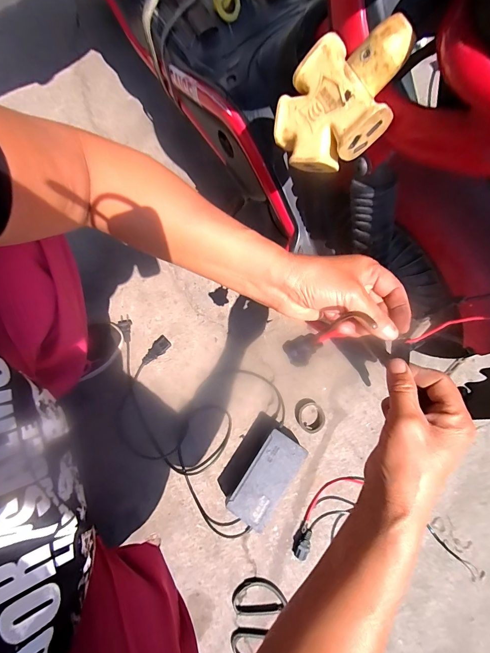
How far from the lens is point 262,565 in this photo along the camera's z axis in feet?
1.857

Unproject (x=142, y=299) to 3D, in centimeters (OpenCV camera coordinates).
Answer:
(-22.9, -5.9, 67.5)

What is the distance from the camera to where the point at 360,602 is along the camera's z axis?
21.6 centimetres

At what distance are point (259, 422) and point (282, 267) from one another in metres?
0.440

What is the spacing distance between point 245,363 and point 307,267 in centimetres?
41.4

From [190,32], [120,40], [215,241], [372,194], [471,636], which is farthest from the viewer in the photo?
[120,40]

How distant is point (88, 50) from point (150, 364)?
85.5cm

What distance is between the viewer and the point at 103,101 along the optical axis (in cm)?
80.9

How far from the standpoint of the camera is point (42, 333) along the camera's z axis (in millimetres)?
315

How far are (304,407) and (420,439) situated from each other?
1.357 ft

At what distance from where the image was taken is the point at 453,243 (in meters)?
0.341

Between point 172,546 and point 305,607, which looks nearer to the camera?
point 305,607

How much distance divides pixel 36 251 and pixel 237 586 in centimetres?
64.2

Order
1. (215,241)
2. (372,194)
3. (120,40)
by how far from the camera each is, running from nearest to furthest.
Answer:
(215,241) < (372,194) < (120,40)

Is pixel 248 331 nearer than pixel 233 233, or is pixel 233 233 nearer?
pixel 233 233

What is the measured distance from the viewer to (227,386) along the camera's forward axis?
2.087 feet

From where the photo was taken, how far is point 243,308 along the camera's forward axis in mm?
683

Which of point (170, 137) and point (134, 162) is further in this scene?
point (170, 137)

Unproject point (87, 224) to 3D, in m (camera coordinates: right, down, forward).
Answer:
(-0.155, -0.100, 0.299)

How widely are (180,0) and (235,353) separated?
1.941 ft

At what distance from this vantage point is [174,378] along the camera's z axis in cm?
64.7

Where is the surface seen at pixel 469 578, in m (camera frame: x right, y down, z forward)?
(0.427, 0.482, 0.574)

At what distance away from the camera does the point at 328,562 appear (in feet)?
0.837
